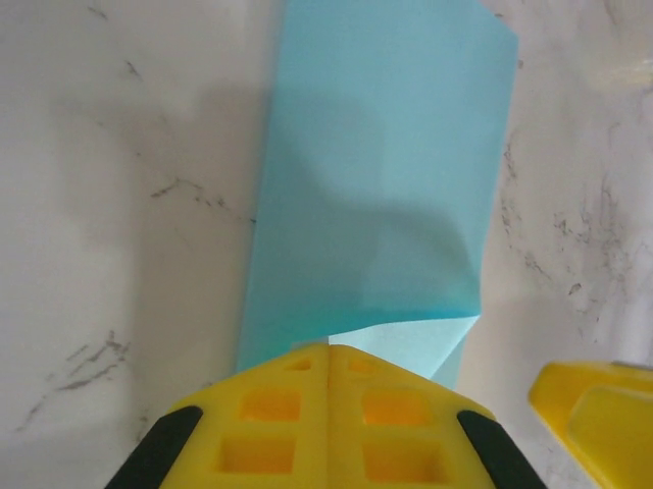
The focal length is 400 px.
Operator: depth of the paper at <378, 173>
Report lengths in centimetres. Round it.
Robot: 11 centimeters
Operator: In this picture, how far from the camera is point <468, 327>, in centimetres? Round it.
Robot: 15 centimeters
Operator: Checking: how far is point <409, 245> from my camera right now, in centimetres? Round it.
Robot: 13 centimeters
